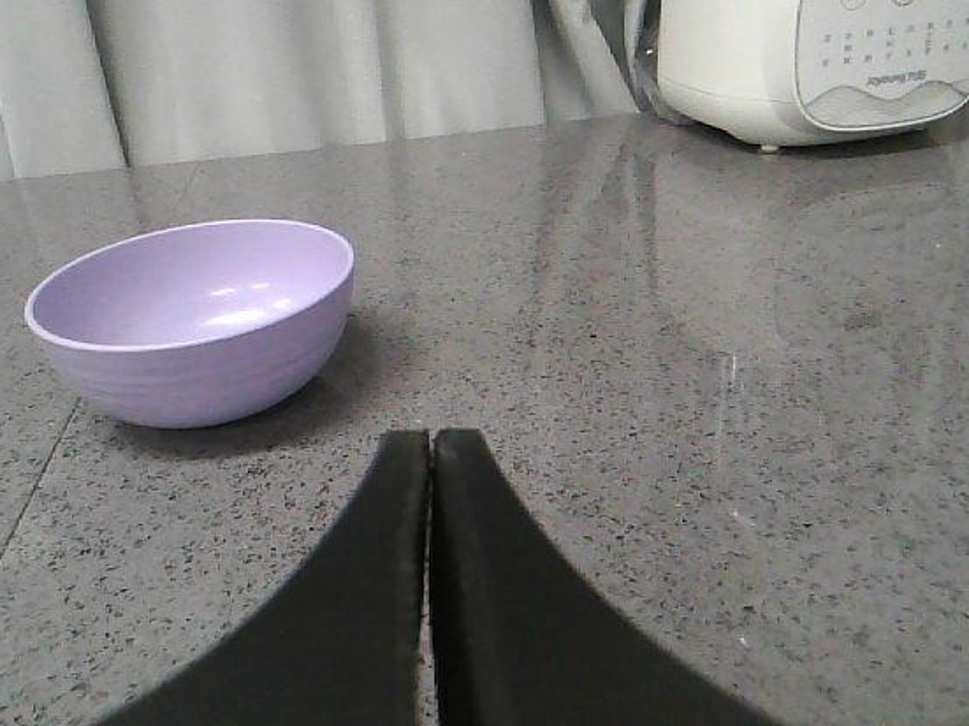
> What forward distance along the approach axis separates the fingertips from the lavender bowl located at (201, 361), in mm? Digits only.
182
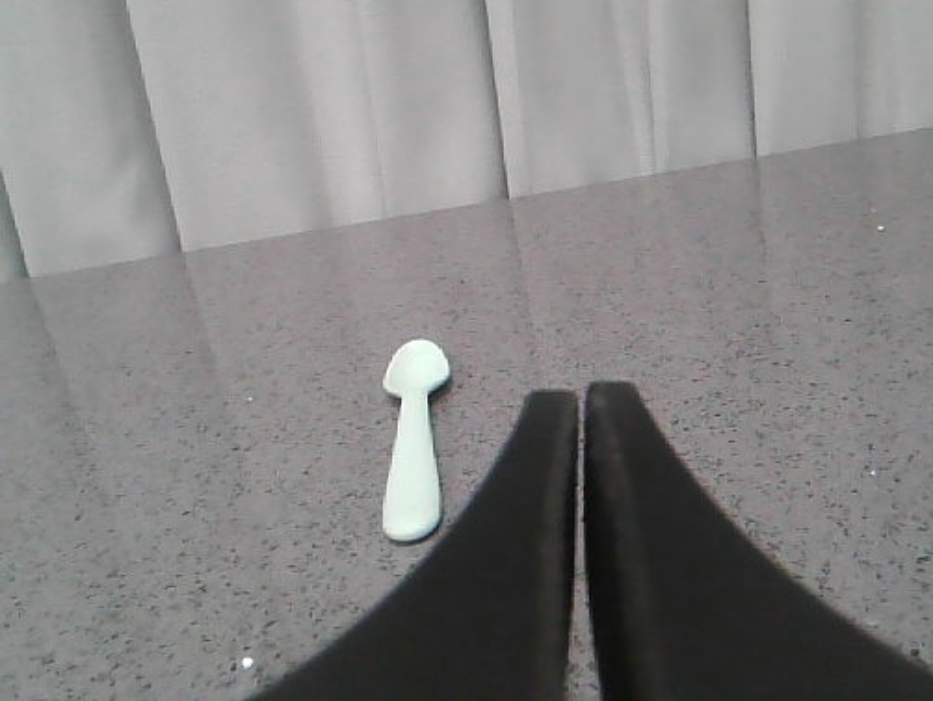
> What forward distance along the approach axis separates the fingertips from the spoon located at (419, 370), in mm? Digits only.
302
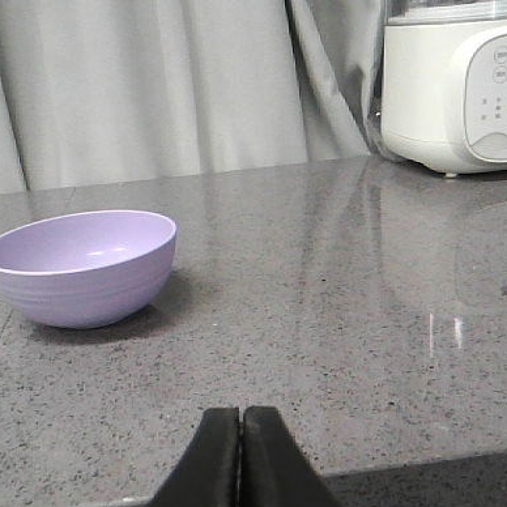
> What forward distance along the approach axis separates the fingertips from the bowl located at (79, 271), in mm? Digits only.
274
